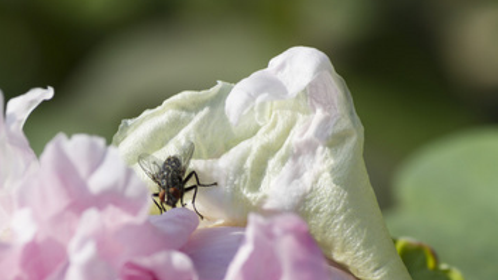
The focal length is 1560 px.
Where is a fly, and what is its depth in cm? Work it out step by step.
Position in the image: (172, 178)
Edges: (148, 154), (202, 218)
Size in pixels = sqrt((202 - 148)^2 + (218 - 154)^2) = 84 px
Actual size: about 1.0 cm
Distance from the camera = focal length * actual size / size in pixels = 1560 * 1.0 / 84 = 18.6 cm
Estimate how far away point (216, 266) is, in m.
0.179
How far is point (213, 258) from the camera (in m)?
0.181
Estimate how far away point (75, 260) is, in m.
0.166
